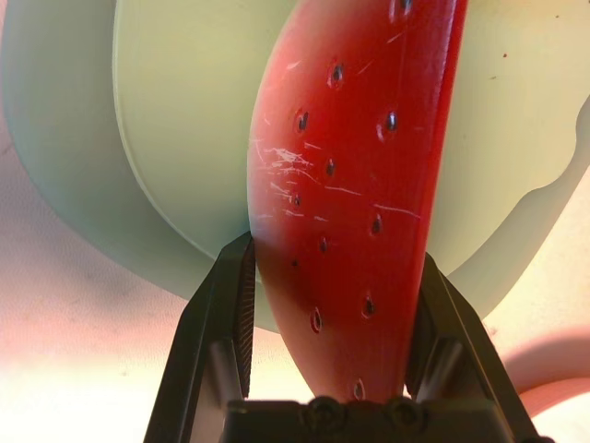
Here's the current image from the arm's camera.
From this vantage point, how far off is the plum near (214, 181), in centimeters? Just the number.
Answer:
Not in this picture
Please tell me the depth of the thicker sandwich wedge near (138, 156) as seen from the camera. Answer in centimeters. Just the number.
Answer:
Not in this picture
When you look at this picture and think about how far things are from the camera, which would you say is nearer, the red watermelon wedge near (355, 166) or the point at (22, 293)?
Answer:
red watermelon wedge near (355, 166)
